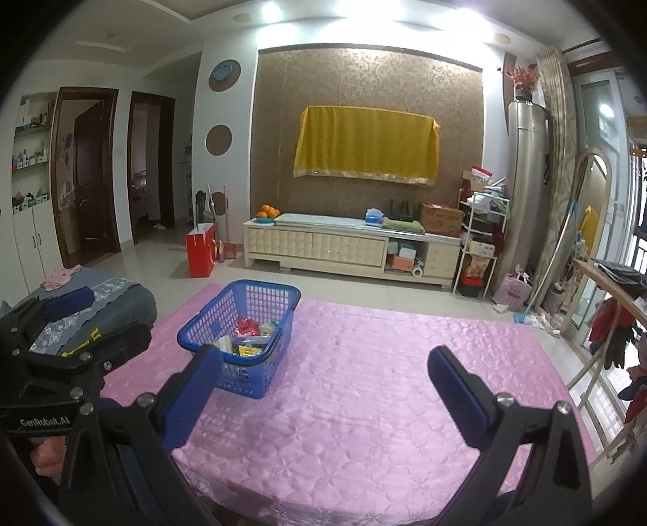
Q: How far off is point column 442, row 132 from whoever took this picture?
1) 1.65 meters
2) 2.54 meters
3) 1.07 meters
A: 1)
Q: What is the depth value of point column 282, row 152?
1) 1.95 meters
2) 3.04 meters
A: 1)
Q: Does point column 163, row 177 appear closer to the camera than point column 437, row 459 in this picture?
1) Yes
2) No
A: 2)
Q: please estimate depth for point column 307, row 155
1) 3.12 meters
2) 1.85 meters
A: 2)
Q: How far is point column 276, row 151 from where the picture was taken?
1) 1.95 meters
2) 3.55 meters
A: 1)
